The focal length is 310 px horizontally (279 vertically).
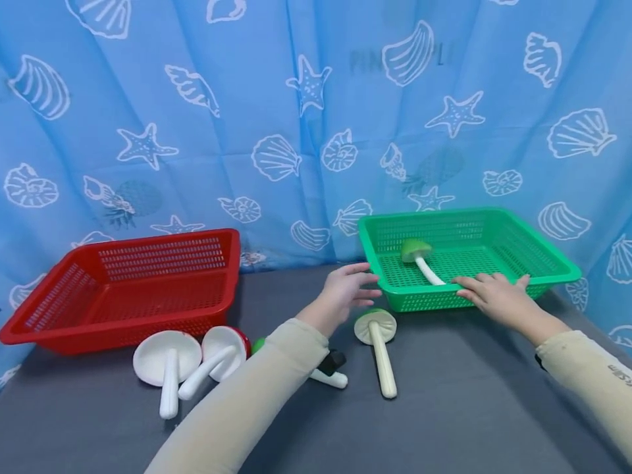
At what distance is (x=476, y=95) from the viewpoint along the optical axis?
1.764 feet

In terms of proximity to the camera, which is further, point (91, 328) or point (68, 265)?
point (68, 265)

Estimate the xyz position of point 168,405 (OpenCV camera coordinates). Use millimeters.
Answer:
(-200, 253, 431)

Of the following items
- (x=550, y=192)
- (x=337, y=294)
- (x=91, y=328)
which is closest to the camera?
(x=337, y=294)

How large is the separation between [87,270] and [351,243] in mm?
589

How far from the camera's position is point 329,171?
0.610 metres

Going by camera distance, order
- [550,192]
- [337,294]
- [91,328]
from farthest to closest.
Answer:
[550,192] > [91,328] > [337,294]

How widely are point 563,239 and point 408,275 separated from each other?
33.0cm

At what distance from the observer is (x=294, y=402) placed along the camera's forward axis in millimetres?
462

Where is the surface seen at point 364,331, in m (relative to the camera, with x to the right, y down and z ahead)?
(0.083, 0.179, 0.532)

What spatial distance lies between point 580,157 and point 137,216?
887 mm

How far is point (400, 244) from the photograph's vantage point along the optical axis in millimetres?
744

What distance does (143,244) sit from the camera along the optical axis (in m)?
0.722

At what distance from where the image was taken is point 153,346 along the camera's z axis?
0.500 metres

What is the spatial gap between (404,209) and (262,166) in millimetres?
334

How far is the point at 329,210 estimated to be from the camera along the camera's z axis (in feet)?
2.221

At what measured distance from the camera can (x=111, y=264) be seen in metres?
0.714

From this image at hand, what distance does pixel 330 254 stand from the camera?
723 millimetres

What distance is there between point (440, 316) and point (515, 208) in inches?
12.98

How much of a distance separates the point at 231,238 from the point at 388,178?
0.365 meters

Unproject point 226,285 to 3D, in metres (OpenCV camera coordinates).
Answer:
(-0.156, 0.095, 0.553)

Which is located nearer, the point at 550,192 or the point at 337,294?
the point at 337,294

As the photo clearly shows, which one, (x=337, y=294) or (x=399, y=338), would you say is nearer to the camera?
(x=337, y=294)
